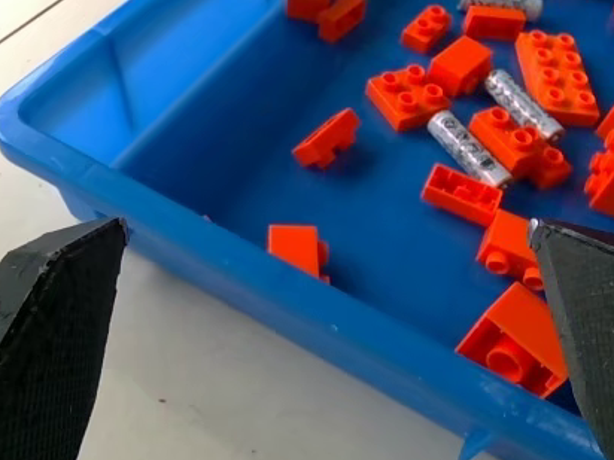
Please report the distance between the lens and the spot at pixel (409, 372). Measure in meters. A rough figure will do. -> 0.16
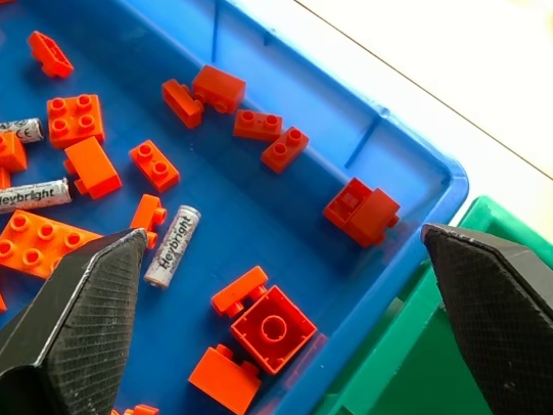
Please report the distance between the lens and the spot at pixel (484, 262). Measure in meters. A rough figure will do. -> 0.08
